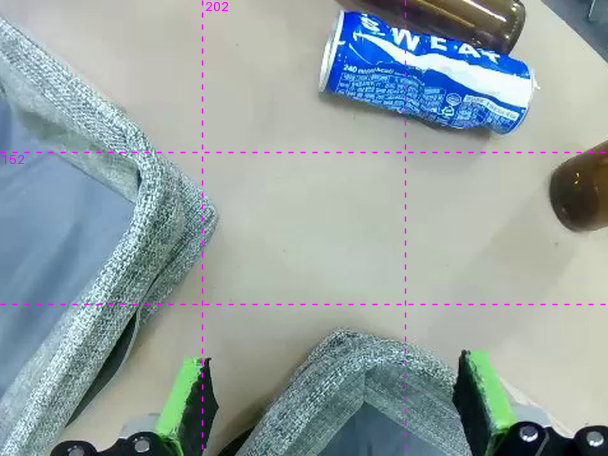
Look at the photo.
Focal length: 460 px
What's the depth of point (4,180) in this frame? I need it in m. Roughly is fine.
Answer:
Around 0.25 m.
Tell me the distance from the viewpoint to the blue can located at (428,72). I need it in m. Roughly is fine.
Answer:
About 0.25 m.
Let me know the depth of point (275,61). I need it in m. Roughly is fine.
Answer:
It's roughly 0.29 m from the lens.
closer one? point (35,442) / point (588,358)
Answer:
Pretty sure it's point (35,442).
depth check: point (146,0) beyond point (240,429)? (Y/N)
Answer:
Y
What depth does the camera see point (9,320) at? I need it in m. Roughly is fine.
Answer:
Looks like 0.24 m.
